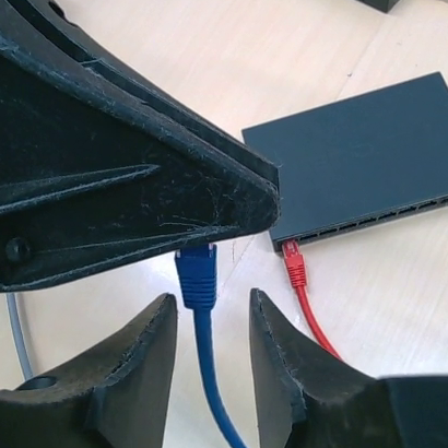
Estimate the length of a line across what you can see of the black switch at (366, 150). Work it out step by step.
Real span ≈ 10.1 cm
Endpoints: (351, 97), (386, 221)
Span in the image = sqrt((386 - 351)^2 + (221 - 97)^2) = 129 px
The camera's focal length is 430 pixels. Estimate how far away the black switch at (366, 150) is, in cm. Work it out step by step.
Distance = focal length * real span / span in the image = 430 * 10.1 / 129 = 33.7 cm
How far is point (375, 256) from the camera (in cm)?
31.3
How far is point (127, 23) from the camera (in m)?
0.444
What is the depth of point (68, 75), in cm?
9.6
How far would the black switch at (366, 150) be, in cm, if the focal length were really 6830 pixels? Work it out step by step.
Distance = focal length * real span / span in the image = 6830 * 10.1 / 129 = 534.8 cm
